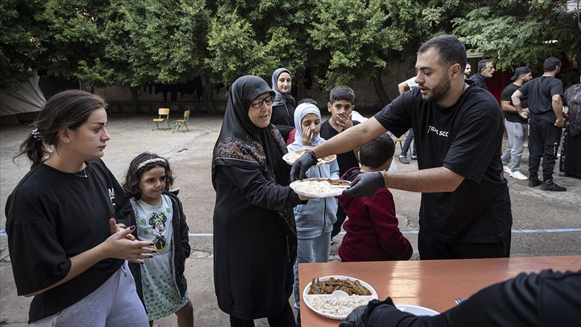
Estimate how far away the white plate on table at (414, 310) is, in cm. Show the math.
Edge pixels: (395, 306), (439, 313)
True span ≈ 20.0 cm
Span in the image = √((439 − 395)² + (313 − 306)²) = 45 px
Focal length ≈ 380 px
Depth = focal length × true span ÷ span in the image = 380 × 20.0 ÷ 45 = 168.9 cm
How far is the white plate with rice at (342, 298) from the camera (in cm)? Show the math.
Edge pixels: (302, 297), (378, 297)
True span ≈ 35.9 cm
Span in the image = 378 − 302 = 76 px
Depth = focal length × true span ÷ span in the image = 380 × 35.9 ÷ 76 = 179.5 cm
